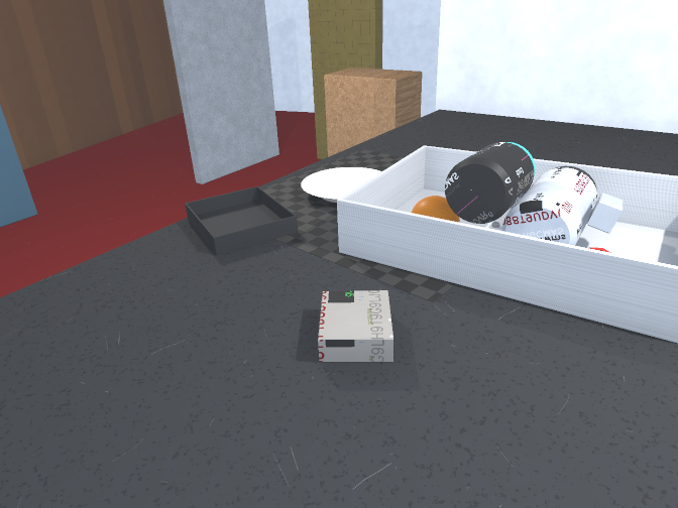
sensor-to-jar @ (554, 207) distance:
58.0 cm
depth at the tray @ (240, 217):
78.5 cm
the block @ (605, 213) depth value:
58.1 cm
